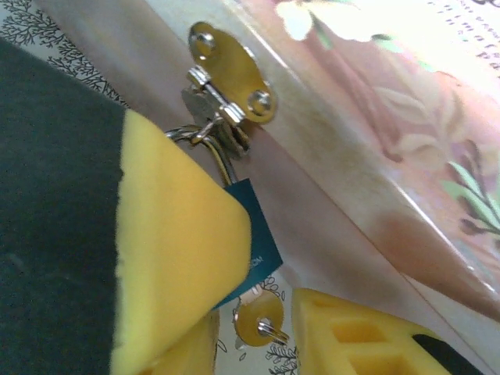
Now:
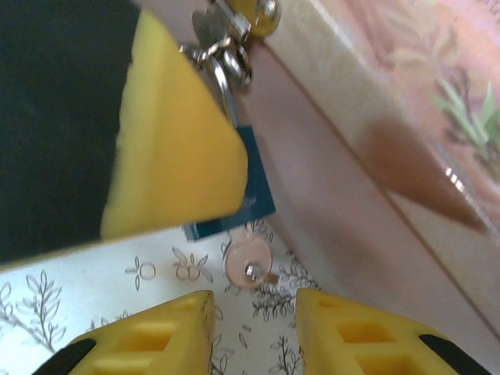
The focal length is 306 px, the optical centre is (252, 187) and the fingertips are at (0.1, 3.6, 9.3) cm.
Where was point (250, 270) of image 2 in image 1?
[261, 326]
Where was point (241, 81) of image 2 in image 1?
[238, 152]
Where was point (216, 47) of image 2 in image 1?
[210, 125]
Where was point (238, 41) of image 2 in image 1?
[233, 125]
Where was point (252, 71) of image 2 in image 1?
[249, 145]
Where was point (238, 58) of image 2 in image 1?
[234, 136]
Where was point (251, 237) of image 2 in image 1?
[261, 293]
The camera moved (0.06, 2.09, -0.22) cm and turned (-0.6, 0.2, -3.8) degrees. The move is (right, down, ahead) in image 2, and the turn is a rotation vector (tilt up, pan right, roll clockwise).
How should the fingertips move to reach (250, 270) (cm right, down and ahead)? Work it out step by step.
Same point in image 1: (261, 326)
Lens distortion: small
Corrected for the turn = (261, 326) rotated by (0.6, -0.2, 3.8) degrees = (251, 322)
Shift in y = 322 - 270 = 52 px
Pixels from centre = 322 - 187 = 135 px
Depth = (focal length * move down - pixels from centre * move ahead) / shift = (306 * 2.09 - 135 * (-0.22)) / 52 = (639.54 - (-29.7)) / 52 = 669.24 / 52 = 12.9 cm
Right of the camera = (x - centre x) * depth / focal length = (250 - 252) * 12.9 / 306 = -0.1 cm
Down from the camera = (y - centre y) * depth / focal length = (270 - 187) * 12.9 / 306 = 3.5 cm
From the fingertips = (right, down, depth) - fingertips = (-0.1, 3.5, 12.9) - (0.1, 3.6, 9.3) = (-0.2, -0.1, 3.6) cm
If I closed now, would that point be between the fingertips? no
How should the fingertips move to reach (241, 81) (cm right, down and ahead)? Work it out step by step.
Same point in image 1: (238, 152)
Lens distortion: small
Corrected for the turn = (238, 152) rotated by (0.6, -0.2, 3.8) degrees = (239, 148)
Shift in y = 148 - 81 = 67 px
Pixels from centre = 148 - 187 = -39 px
Depth = (focal length * move down - pixels from centre * move ahead) / shift = (306 * 2.09 - (-39) * (-0.22)) / 67 = (639.54 - 8.58) / 67 = 630.96 / 67 = 9.4 cm
Right of the camera = (x - centre x) * depth / focal length = (241 - 252) * 9.4 / 306 = -0.3 cm
Down from the camera = (y - centre y) * depth / focal length = (81 - 187) * 9.4 / 306 = -3.3 cm
From the fingertips = (right, down, depth) - fingertips = (-0.3, -3.3, 9.4) - (0.1, 3.6, 9.3) = (-0.4, -6.9, 0.1) cm
If I closed now, would that point be between the fingertips? no
